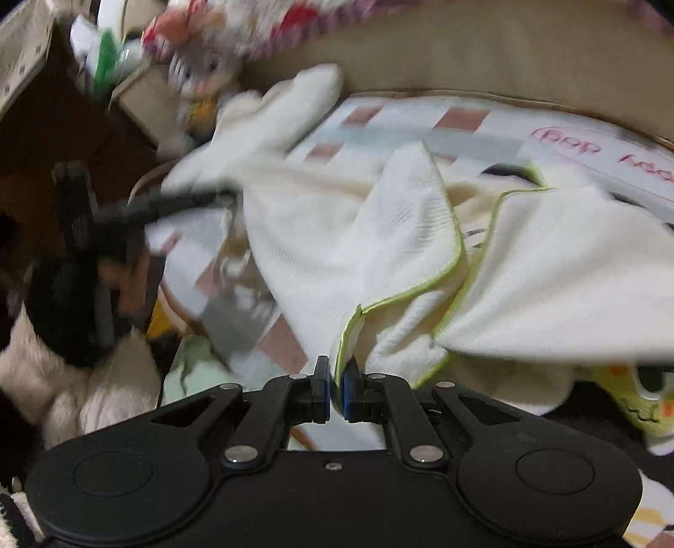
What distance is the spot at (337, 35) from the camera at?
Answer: 466 mm
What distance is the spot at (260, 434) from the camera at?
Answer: 62 mm
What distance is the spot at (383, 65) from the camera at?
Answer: 485 mm
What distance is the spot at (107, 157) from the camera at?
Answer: 565 mm
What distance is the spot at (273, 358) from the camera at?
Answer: 288 mm
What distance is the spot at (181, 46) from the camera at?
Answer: 550 mm
